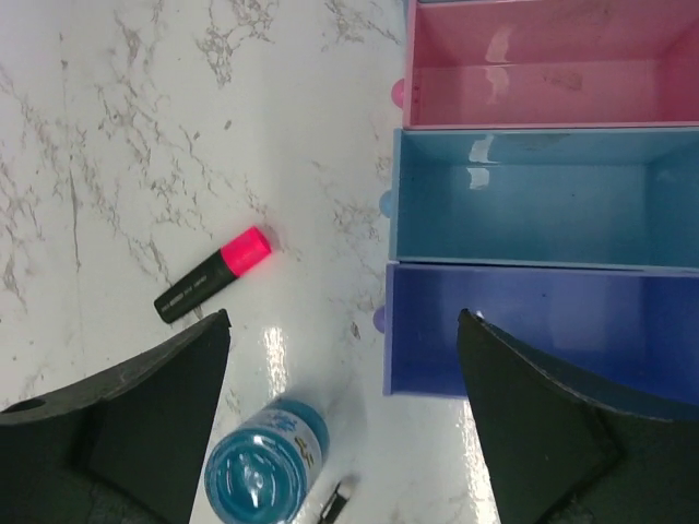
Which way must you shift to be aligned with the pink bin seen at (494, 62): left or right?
right
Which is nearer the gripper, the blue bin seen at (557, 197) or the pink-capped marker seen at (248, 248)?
the pink-capped marker
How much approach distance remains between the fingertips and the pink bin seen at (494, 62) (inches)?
8.7 inches
